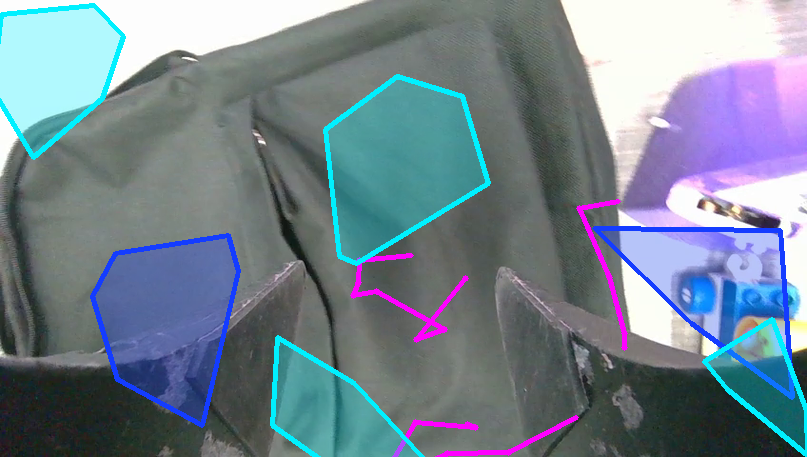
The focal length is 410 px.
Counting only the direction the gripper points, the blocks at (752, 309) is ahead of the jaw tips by 41 mm.
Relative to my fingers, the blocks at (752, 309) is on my right.
